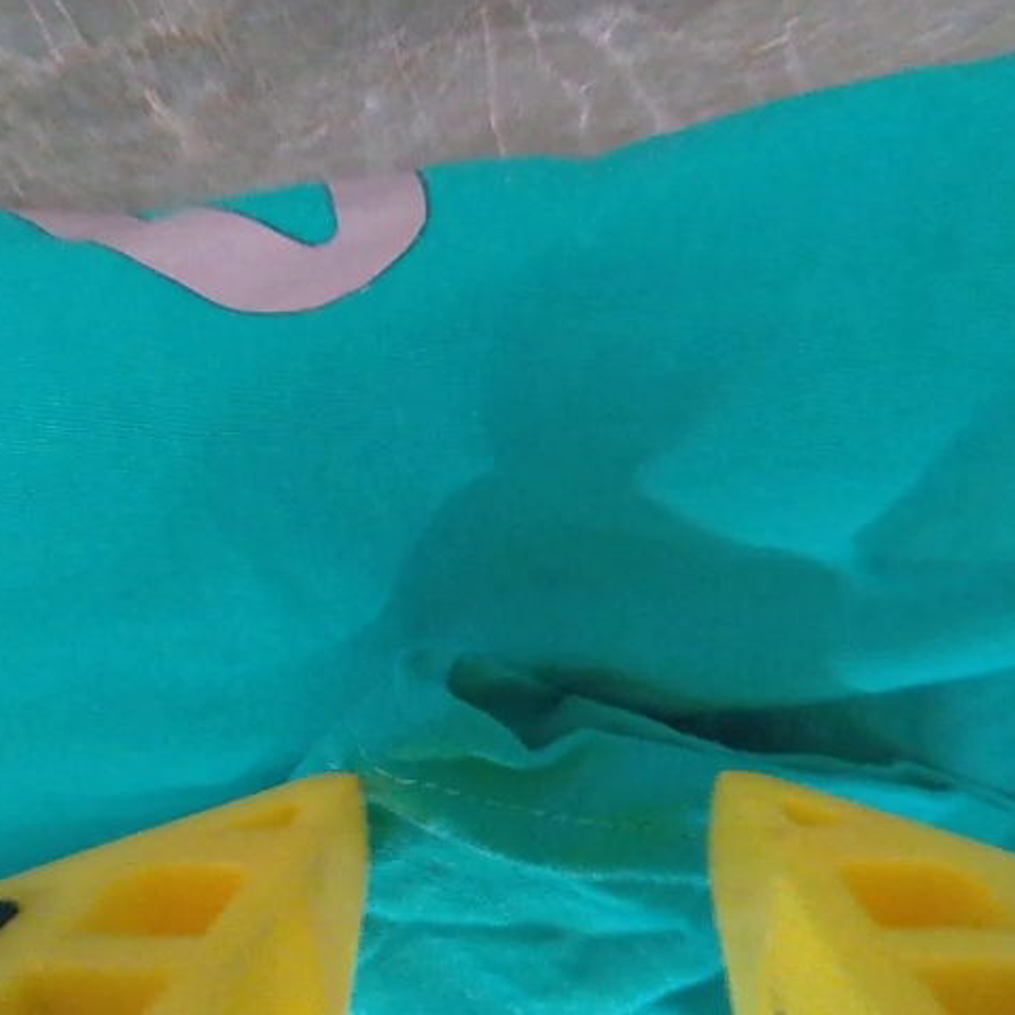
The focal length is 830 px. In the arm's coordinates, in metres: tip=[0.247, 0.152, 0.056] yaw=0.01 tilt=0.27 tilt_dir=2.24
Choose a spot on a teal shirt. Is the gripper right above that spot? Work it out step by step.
Teal shirt: at (551, 761)
Where the gripper would land: (555, 756)
Gap right in the picture ~ -0.001 m
Gap up in the picture ~ -0.001 m
Picture right, in the arm's axes = (cos(yaw), sin(yaw)) = (cos(0.01), sin(0.01)) = (1.000, 0.010)
Picture up, in the arm's axes = (-sin(yaw), cos(yaw)) = (-0.010, 1.000)
Move = gap right * picture right + gap up * picture up = -0.001 * (1.000, 0.010) + (-0.001) * (-0.010, 1.000) = (-0.001, -0.001) m
Target = tip + move = (0.247, 0.152) + (-0.001, -0.001) = (0.246, 0.151) m
Distance to move = sqrt((-0.001)**2 + (-0.001)**2) = 0.001 m
Lined up (within 0.02 m)? 0.001 < 0.02, so yes
